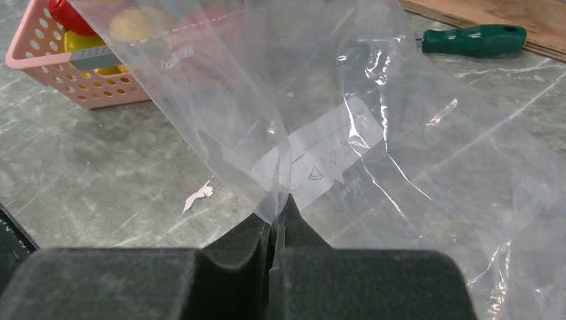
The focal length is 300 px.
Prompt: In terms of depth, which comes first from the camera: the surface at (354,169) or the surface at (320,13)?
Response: The surface at (354,169)

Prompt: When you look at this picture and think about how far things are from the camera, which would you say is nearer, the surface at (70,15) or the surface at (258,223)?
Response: The surface at (258,223)

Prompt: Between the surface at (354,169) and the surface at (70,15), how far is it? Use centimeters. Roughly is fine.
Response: Approximately 30 centimetres

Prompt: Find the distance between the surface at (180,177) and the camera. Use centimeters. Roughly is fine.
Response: Approximately 29 centimetres

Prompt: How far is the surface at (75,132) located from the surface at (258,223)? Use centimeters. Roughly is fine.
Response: Approximately 32 centimetres

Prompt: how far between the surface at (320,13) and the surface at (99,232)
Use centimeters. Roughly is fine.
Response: Approximately 30 centimetres

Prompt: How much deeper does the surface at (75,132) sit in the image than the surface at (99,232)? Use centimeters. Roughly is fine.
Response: Approximately 6 centimetres

